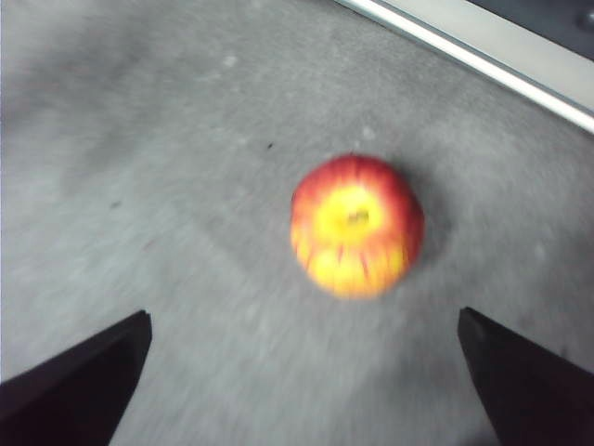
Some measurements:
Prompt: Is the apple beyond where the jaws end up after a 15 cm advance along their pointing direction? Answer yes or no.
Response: no

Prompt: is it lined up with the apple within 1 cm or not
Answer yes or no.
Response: no

